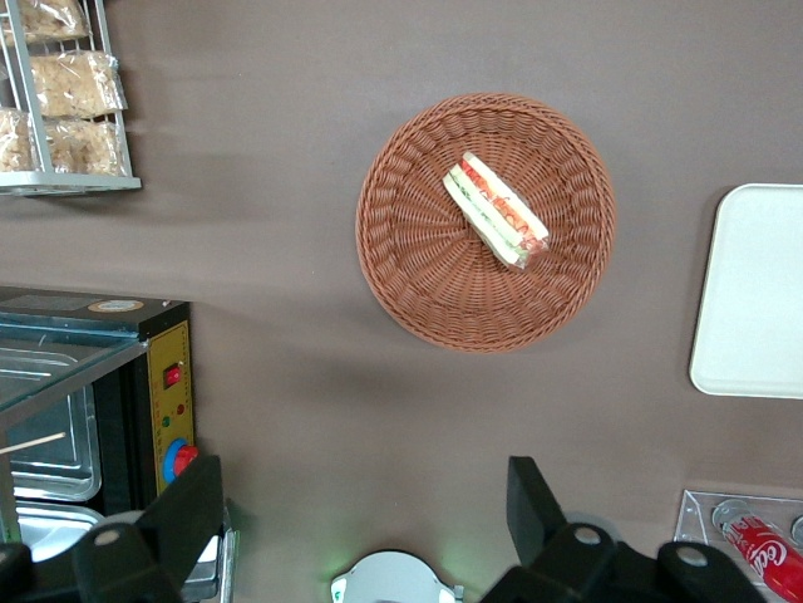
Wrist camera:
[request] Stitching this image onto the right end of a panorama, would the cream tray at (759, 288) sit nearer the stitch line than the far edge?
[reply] No.
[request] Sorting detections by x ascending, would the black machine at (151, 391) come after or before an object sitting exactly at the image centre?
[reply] Before.
